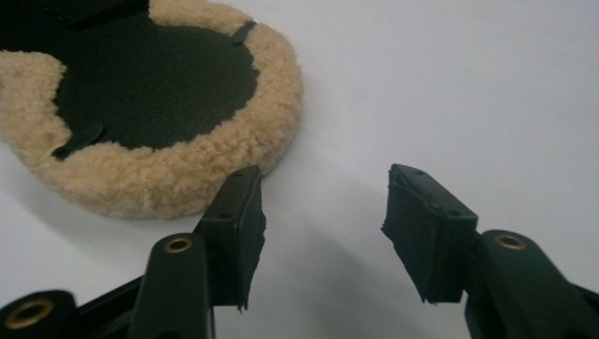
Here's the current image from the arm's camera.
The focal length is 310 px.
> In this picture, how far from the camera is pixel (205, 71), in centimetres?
14.9
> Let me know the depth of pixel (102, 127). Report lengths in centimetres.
12.3
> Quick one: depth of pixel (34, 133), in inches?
4.6
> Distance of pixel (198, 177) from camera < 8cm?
No
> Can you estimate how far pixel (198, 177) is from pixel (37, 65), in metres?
0.099
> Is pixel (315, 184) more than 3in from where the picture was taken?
Yes
